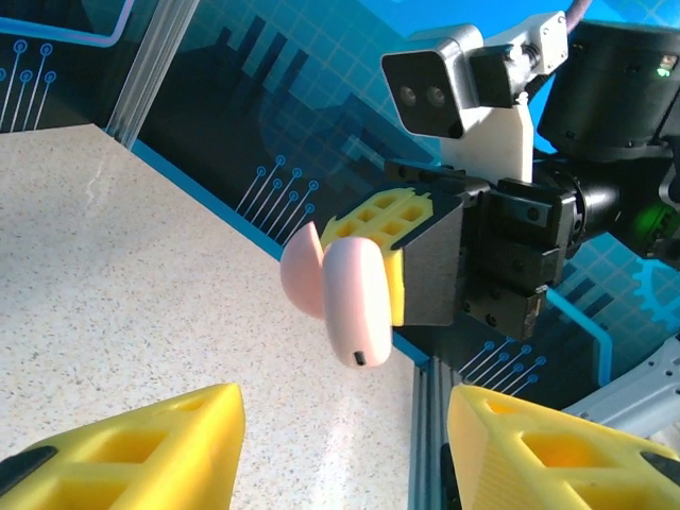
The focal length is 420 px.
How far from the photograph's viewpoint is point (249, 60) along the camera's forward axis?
0.684 metres

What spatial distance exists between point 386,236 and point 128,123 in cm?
73.2

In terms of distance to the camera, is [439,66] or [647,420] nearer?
[439,66]

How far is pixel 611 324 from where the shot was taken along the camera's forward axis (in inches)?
28.50

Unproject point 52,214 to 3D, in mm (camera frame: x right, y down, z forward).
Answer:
(-351, -49, 500)

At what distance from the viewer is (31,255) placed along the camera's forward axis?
0.439 metres

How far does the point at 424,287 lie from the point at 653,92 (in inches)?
5.83

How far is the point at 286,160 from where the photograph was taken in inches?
28.92

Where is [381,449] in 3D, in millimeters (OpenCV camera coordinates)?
(55, 254, 534)

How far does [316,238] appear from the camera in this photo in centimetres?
15.1

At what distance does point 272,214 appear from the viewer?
777 mm

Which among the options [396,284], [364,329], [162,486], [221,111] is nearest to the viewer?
[162,486]

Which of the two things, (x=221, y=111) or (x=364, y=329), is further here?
(x=221, y=111)

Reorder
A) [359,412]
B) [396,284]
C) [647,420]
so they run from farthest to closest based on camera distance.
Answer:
[359,412] > [647,420] > [396,284]

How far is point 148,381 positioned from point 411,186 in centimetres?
35.0

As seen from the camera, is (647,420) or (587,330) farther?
(587,330)

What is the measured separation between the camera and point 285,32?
2.154ft

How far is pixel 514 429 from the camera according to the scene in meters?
0.069

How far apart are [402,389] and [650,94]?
1.816 feet

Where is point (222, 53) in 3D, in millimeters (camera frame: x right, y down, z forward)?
(-197, -336, 688)

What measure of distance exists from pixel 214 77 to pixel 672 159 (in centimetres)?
67.4

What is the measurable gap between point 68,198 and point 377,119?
0.465m

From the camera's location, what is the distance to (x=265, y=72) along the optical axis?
2.254ft
